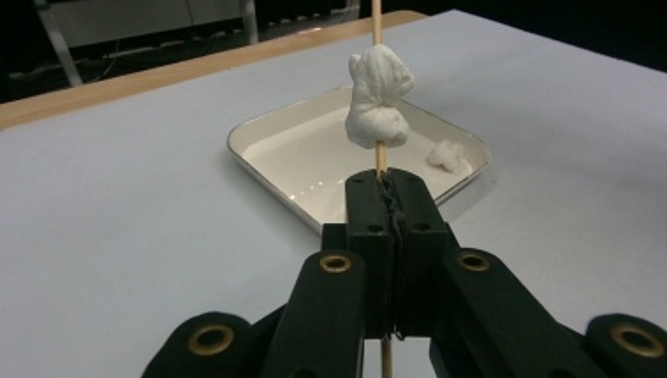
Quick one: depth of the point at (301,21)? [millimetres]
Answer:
Maybe 2398 mm.
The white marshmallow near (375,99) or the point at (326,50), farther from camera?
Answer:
The point at (326,50) is further away.
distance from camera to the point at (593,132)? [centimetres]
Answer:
Roughly 33.2 cm from the viewpoint.
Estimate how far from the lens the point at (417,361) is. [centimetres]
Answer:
That's 17.4 cm.
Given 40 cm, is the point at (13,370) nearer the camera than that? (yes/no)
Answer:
yes
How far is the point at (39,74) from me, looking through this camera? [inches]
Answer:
Maybe 61.3 in.
